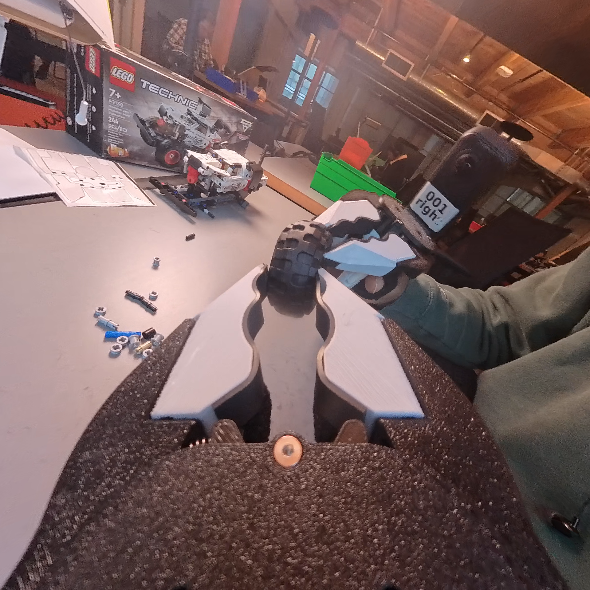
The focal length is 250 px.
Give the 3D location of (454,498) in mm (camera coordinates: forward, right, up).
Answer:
(46, 29, -38)

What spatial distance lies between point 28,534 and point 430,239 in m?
0.327

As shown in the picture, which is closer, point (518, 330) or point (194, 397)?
point (194, 397)

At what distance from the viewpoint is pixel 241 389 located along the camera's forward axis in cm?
6.9

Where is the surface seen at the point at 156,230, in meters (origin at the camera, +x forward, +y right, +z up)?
(0.322, -0.180, 0.085)

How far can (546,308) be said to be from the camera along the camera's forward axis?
32.5 cm

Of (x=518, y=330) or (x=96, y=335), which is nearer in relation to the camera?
(x=96, y=335)

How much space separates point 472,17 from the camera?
9.118 ft

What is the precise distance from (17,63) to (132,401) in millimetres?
2388

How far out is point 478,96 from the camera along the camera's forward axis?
4.951m

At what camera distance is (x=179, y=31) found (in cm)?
225.2

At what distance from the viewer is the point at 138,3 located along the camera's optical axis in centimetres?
316.0

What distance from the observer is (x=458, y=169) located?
8.11 inches

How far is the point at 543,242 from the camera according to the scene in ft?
3.254

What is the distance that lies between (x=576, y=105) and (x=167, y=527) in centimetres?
653.1

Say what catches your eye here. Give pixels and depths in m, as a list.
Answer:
- smooth grey counter (64, 271): 0.218 m
- knobbly black rubber tyre (298, 261): 0.121 m
- printed cardboard box (153, 121): 0.401 m

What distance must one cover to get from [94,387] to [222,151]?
40.4 cm

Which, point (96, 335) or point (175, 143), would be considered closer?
point (96, 335)
